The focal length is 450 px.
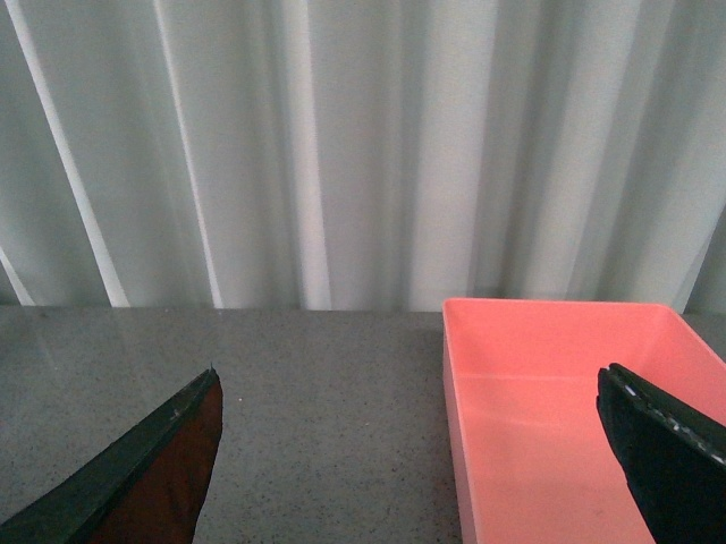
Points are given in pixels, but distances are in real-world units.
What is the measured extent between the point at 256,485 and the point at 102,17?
1.779 feet

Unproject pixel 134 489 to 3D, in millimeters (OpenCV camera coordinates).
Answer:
(-35, 32, 68)

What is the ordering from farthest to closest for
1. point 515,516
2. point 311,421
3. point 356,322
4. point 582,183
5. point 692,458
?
point 356,322 > point 582,183 > point 311,421 > point 515,516 > point 692,458

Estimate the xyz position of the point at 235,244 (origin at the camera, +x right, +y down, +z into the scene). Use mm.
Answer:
(-183, -48, 646)

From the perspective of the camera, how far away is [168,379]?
1.794 ft

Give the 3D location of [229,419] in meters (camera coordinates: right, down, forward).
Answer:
(-0.145, 0.155, 0.489)

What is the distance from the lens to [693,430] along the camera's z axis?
75 millimetres

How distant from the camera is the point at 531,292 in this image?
2.154 ft

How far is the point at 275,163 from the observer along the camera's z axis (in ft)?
2.019

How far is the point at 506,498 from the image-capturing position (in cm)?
40.1

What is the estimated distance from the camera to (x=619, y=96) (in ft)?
1.647

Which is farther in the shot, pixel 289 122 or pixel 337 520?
pixel 289 122

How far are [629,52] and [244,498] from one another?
0.590 m

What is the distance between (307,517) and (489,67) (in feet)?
1.620

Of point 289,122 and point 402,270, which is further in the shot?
point 402,270

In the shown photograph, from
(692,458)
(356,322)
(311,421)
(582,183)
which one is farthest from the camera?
(356,322)

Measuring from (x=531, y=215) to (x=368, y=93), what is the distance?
272 mm

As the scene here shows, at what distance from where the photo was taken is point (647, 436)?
0.084m

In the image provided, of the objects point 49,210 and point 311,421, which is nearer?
point 311,421

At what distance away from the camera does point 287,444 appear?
0.460m

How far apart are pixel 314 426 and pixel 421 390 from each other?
130 mm

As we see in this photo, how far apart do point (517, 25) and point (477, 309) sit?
31.6cm

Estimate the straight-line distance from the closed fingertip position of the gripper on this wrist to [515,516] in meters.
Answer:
0.361

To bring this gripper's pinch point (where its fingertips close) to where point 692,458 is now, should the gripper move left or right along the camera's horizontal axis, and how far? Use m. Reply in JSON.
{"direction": "right", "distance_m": 0.047}

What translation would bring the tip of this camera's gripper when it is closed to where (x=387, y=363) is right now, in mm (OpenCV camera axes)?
(22, 86, 470)

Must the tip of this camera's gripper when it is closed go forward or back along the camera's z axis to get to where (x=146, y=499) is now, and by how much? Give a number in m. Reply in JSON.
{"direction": "back", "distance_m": 0.029}

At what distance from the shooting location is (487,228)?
62.7cm
